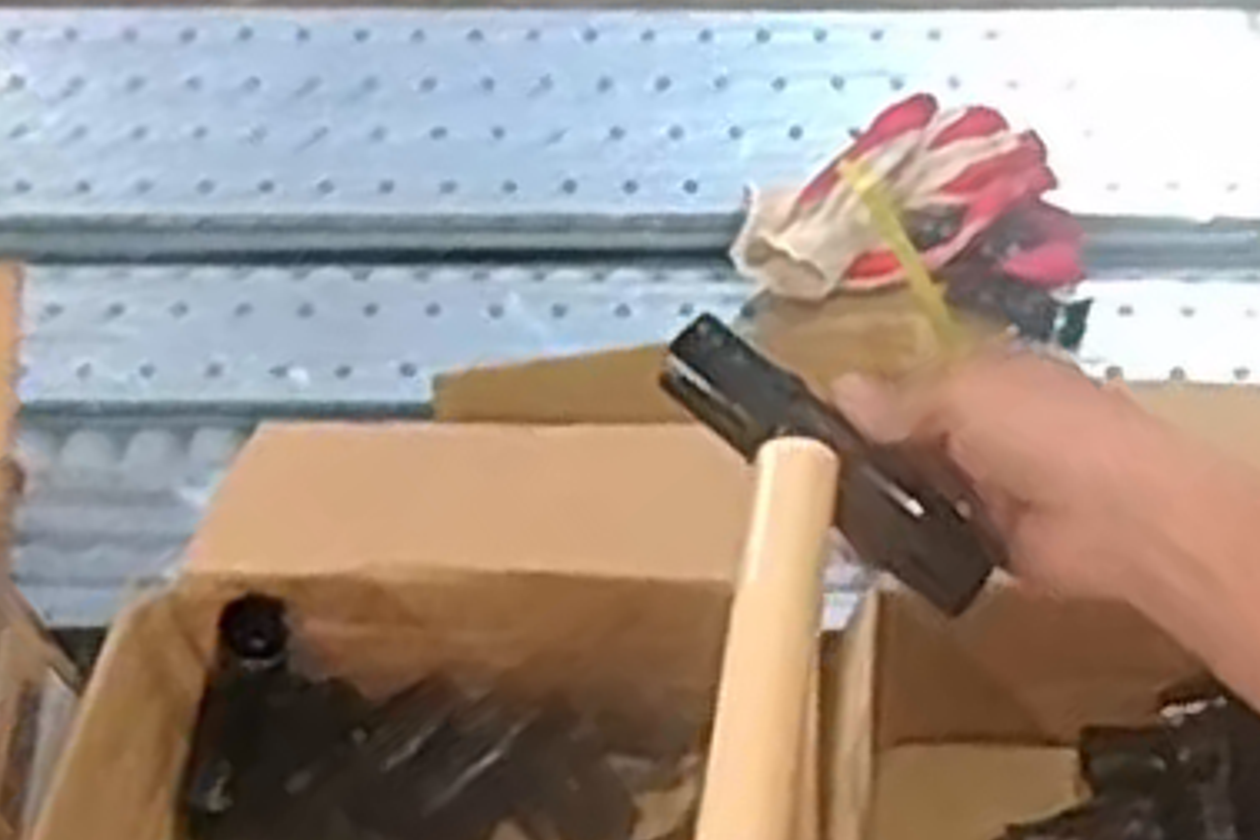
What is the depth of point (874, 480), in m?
0.67
